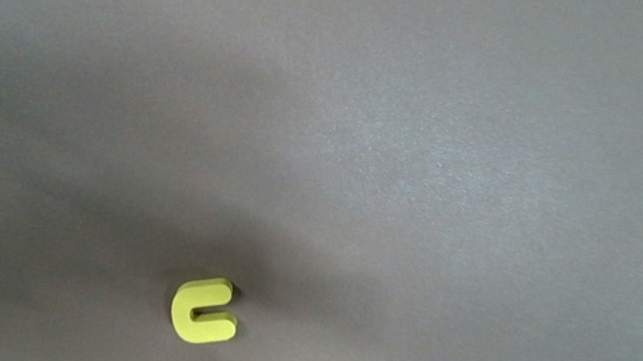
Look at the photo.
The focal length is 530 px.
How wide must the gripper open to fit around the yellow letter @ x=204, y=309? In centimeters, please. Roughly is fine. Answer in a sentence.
Measured across, the yellow letter @ x=204, y=309 comes to 2 cm.
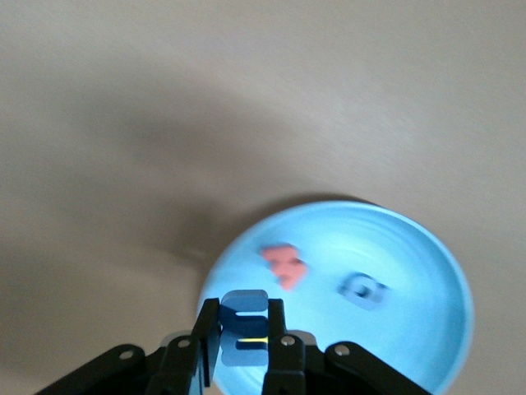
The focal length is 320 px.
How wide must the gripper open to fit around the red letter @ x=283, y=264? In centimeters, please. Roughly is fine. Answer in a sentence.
Measured across, the red letter @ x=283, y=264 comes to 2 cm.
